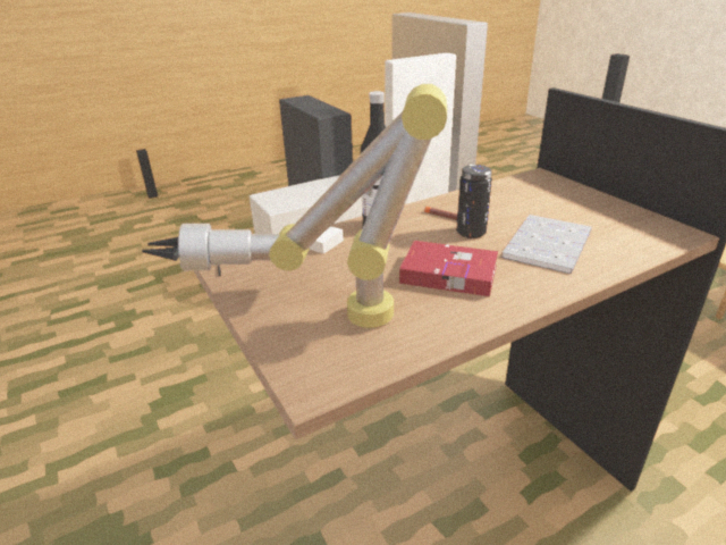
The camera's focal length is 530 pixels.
I want to know how far the block located at (x=328, y=240) is from the camera. Say it as you would aloud.
Forty-four inches

Measure how far the book located at (x=449, y=268) and the jar located at (x=473, y=201) are from each other. Say it as you would aloud.
Eight inches

Quick one: depth of pixel (x=523, y=233)? Say it as you would aloud.
Forty-five inches

what is distance of the jar located at (x=473, y=201) to the camera
Say it as you would aloud.
Forty-four inches

Which of these is closer to the viewer: pixel (x=404, y=395) or the book located at (x=449, y=268)?
The book located at (x=449, y=268)

